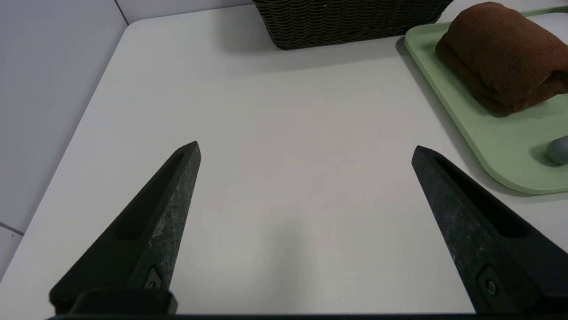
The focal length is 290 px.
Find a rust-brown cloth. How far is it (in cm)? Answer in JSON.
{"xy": [506, 56], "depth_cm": 27.4}
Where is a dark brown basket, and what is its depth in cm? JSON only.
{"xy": [306, 22], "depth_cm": 36.2}
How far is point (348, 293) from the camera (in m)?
0.210
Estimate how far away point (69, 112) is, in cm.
34.5
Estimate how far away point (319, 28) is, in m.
0.374
